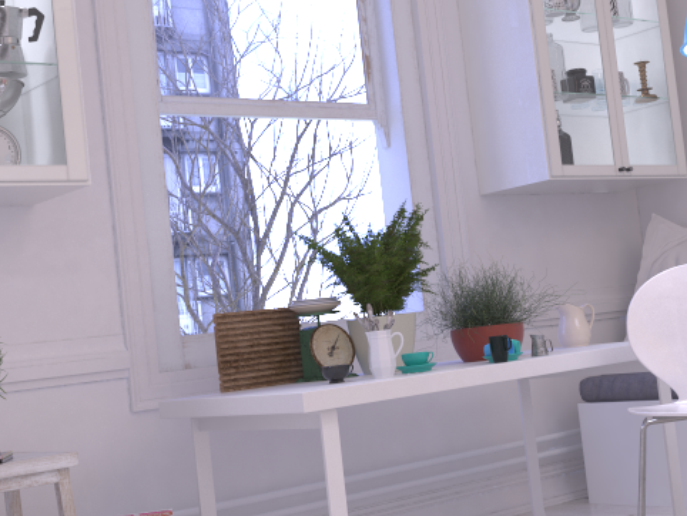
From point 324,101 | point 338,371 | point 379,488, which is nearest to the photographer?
point 338,371

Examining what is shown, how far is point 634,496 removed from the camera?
15.2 ft

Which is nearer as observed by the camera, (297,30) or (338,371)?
(338,371)

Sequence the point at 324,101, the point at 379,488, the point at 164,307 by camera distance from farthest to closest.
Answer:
1. the point at 324,101
2. the point at 379,488
3. the point at 164,307

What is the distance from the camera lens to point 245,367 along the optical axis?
3873mm

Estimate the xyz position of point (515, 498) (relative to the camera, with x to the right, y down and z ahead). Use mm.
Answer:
(660, 924, 4837)

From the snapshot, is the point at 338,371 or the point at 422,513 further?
the point at 422,513

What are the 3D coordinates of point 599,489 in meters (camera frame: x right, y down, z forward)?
(0.97, 0.88, 4.77)

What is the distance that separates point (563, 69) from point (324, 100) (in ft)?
2.99

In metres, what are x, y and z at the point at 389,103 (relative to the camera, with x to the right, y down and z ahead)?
(0.18, -0.59, 4.86)

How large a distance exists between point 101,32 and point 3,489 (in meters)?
1.56

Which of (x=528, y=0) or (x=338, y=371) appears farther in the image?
(x=528, y=0)

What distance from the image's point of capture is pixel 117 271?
400 centimetres

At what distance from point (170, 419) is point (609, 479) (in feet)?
5.62

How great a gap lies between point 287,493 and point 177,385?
0.51 m

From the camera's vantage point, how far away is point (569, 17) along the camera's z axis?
188 inches

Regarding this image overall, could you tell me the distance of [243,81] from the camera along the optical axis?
4530 millimetres

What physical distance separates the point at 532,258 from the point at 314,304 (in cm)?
148

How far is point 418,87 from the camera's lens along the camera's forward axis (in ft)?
15.9

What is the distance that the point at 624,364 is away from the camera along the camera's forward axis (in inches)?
162

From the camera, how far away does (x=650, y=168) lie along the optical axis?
496 cm

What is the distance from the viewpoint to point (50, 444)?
3.82 m

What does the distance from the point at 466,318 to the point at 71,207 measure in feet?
4.14
